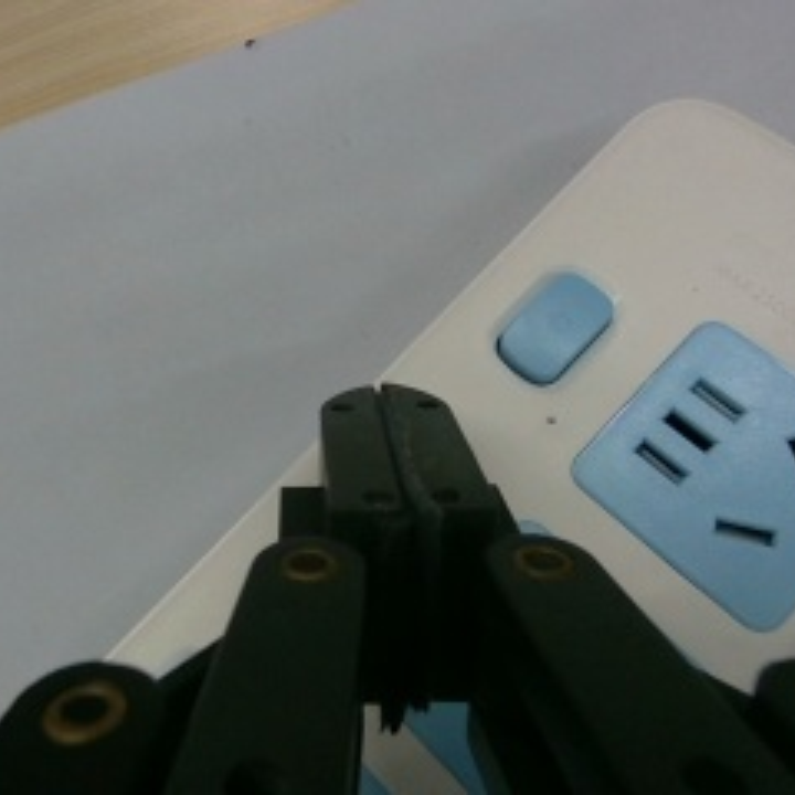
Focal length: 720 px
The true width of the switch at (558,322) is 0.5 in.
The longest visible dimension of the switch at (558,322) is 0.7 in.
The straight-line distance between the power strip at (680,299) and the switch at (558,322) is 0.8 in.
